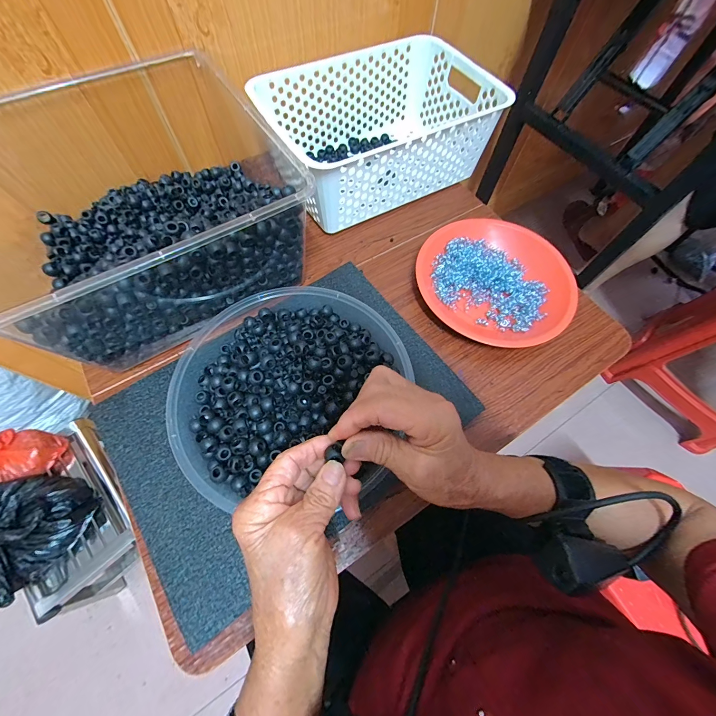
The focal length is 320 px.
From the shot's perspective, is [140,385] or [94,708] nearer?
[140,385]

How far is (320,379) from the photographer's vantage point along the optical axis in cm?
32.4

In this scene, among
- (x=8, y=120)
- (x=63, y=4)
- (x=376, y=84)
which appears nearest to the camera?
(x=63, y=4)

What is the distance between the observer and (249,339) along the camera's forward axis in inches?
13.58

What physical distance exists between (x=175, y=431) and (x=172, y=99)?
43.1 cm

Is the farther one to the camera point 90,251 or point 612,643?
point 90,251

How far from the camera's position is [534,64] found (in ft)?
1.938

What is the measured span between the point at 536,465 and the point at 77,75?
61.7 cm

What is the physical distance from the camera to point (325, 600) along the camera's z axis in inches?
7.54

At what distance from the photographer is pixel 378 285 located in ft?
1.396

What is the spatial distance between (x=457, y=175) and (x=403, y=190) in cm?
9.9

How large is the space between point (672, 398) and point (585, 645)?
2.823 ft

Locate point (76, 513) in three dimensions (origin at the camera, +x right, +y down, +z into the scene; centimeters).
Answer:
(-48.3, 26.7, 54.2)

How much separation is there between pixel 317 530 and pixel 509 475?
0.144 metres

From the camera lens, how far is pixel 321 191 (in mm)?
382

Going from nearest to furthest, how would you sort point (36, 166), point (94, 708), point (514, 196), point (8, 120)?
point (8, 120), point (36, 166), point (94, 708), point (514, 196)

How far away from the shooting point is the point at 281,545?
18.6 centimetres

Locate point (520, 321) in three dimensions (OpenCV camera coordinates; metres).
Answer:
(0.198, -0.044, 0.385)

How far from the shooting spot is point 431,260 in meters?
0.417

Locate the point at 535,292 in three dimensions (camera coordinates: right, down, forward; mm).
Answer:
(225, -84, 402)

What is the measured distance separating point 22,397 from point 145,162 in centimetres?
63.3

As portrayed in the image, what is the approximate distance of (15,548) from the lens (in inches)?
19.97

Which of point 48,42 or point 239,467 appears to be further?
point 48,42
